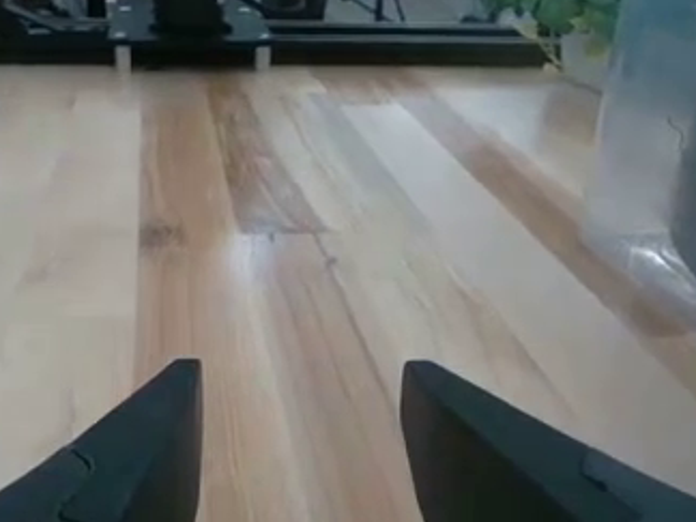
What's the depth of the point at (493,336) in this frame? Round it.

approximately 25 cm

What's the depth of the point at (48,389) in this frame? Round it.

approximately 20 cm

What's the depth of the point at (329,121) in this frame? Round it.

approximately 45 cm

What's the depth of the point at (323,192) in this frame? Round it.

approximately 35 cm

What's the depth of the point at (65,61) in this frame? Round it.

approximately 51 cm

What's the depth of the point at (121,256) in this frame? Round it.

approximately 27 cm

